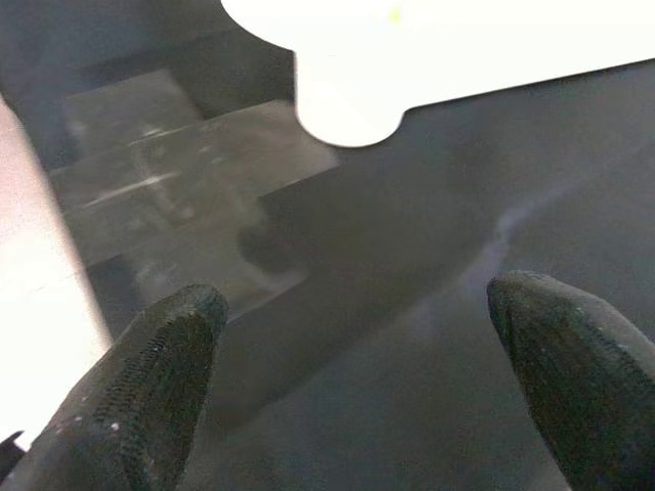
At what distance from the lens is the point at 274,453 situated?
0.144 meters

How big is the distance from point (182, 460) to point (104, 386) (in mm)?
21

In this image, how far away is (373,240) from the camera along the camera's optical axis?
0.663 ft

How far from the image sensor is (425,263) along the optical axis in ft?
0.645

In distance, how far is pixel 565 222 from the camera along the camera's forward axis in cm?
21.6

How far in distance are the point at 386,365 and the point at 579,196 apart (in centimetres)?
14.9

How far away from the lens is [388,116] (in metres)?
0.228

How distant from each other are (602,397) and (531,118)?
237mm

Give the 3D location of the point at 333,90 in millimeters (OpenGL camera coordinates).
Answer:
(2, 77, -207)

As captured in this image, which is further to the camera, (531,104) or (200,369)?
(531,104)

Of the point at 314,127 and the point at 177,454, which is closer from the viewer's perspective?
the point at 177,454

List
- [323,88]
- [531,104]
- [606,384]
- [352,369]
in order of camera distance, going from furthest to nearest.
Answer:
[531,104]
[323,88]
[352,369]
[606,384]

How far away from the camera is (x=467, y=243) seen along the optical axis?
20.4cm

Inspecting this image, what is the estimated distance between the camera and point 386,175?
0.226 meters

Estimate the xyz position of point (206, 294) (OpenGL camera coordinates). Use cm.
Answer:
(-2.7, -1.1, -9.3)

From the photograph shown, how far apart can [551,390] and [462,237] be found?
5.38 inches

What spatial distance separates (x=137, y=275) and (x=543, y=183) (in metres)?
0.215

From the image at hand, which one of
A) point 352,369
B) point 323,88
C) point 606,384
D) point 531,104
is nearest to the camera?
point 606,384

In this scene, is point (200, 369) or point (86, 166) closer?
point (200, 369)

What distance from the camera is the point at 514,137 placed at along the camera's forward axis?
250mm

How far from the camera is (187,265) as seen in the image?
0.627ft

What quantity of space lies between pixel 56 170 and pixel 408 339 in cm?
19.7

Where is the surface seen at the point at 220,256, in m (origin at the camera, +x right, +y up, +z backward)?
(-0.051, -0.005, -0.195)
